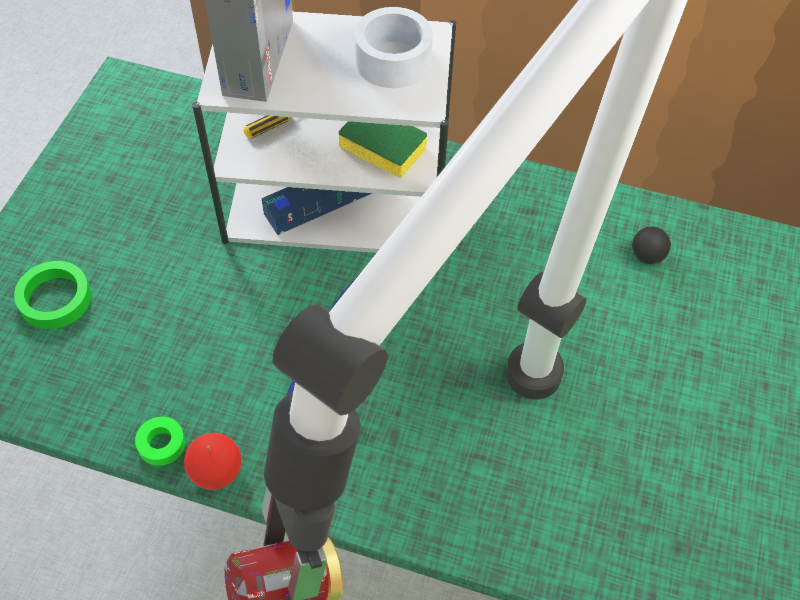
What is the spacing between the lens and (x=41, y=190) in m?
1.593

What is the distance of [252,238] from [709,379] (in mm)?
702

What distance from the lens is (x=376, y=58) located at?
1284mm

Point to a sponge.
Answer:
[384,144]

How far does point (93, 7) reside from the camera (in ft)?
10.302

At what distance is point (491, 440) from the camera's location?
1.366 metres

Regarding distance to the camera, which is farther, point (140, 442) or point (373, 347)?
point (140, 442)

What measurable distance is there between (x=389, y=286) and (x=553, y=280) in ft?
1.615

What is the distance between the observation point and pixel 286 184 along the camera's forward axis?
141.8 centimetres

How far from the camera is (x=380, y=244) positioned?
5.027 feet

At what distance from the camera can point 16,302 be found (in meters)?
1.447

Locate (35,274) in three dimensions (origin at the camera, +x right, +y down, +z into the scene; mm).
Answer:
(-533, -37, 1475)

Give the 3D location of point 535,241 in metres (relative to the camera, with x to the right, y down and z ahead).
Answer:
(0.209, -0.090, 1.553)

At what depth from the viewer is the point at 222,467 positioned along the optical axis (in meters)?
1.275

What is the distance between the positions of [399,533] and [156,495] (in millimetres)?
1116

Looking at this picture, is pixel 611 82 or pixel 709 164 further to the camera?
pixel 709 164

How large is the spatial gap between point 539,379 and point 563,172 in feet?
1.346

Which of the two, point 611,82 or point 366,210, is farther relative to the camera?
point 366,210
